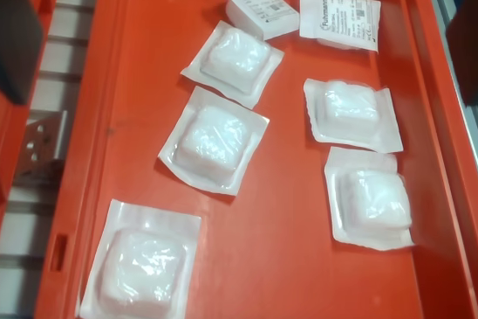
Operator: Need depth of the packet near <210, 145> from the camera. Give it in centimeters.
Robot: That's 41.8 cm.
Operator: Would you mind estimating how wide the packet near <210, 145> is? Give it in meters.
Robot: About 0.067 m across.
